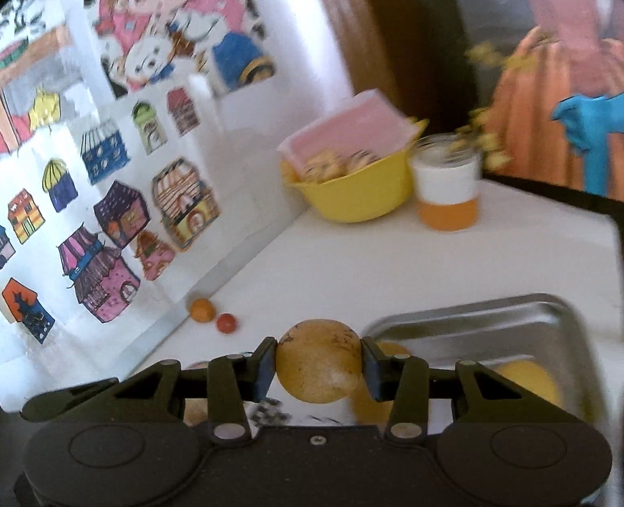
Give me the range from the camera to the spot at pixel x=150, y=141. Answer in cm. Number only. 30.6
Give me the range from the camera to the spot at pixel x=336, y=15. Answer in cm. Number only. 37.1
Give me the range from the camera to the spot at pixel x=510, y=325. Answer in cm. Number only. 22.0
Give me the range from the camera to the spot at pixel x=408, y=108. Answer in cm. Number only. 46.2
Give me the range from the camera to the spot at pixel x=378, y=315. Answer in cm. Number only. 29.4
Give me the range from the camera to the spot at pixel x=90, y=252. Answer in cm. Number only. 26.9
